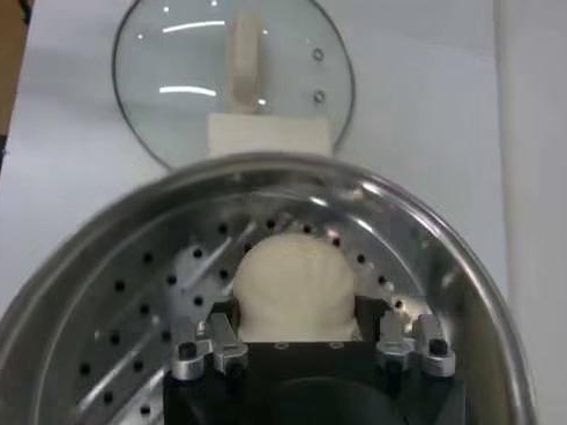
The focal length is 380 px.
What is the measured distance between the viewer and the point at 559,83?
451 mm

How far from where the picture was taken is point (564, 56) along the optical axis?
44.9cm

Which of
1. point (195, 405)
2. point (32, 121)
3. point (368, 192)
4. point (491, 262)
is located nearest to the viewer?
point (195, 405)

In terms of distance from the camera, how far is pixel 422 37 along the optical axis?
51.6 cm

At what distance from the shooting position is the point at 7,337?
0.177 metres

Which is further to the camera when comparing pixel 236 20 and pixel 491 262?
pixel 491 262

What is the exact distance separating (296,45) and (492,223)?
1.102 feet

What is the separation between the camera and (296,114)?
0.462 m

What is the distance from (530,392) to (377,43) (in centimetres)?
43.5

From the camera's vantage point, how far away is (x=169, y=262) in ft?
0.864

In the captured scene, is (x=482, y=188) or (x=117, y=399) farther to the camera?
(x=482, y=188)

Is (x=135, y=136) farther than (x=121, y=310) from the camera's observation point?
Yes

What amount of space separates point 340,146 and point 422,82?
0.151 meters

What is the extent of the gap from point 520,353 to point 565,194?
11.98 inches

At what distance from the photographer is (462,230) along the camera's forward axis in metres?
0.473

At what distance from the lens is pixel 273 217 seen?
0.929 feet

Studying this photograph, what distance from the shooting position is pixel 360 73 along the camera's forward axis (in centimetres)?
48.8

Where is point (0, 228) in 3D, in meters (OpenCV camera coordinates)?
(-0.284, 0.016, 0.377)

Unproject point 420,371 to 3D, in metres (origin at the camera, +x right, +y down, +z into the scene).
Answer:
(0.054, 0.063, 0.148)

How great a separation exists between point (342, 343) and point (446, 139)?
0.409 metres

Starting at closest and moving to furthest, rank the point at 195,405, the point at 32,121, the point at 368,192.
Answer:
the point at 195,405, the point at 368,192, the point at 32,121

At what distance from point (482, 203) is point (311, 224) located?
0.306 metres

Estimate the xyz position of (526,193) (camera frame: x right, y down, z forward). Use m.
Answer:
(0.311, -0.024, 0.485)
